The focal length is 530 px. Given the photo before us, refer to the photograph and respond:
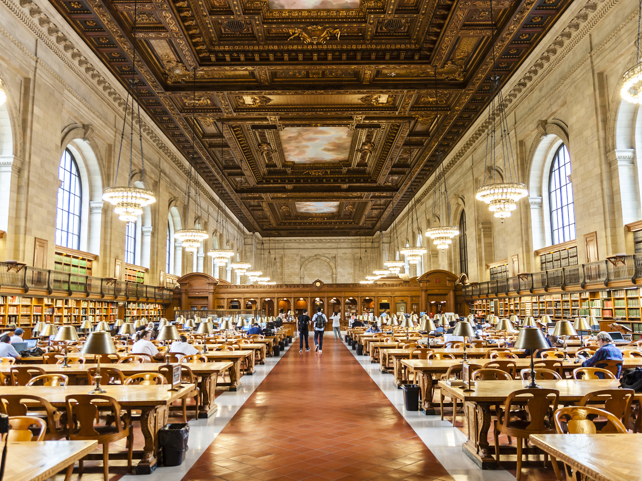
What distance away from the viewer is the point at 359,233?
46.4 meters

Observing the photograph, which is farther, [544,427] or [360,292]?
[360,292]

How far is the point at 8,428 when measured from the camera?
1.87m

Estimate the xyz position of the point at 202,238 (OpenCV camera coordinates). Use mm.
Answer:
(-4258, -63, 18997)

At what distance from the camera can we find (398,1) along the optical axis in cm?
1199

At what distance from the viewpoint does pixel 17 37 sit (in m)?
12.7

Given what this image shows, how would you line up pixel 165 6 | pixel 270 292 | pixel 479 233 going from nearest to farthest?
pixel 165 6 → pixel 479 233 → pixel 270 292

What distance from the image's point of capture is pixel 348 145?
2302 cm

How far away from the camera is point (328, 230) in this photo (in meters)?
44.7

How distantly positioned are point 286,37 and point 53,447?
12.3 m

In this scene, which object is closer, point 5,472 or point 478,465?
point 5,472

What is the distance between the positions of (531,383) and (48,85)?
14.3 metres

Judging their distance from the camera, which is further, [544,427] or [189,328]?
[189,328]

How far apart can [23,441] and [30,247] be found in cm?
1219

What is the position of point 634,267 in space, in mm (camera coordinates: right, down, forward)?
(7330, 643, 12232)

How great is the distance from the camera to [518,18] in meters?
12.6

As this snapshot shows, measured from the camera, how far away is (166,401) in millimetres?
4784

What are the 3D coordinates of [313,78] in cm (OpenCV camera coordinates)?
(-23, -483, 1571)

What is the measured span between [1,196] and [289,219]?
27980 mm

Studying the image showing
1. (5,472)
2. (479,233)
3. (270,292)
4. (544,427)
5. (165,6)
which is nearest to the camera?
(5,472)

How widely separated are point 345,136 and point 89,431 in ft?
60.8

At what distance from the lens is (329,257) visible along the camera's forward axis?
159 ft

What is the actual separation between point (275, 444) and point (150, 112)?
15.8 meters
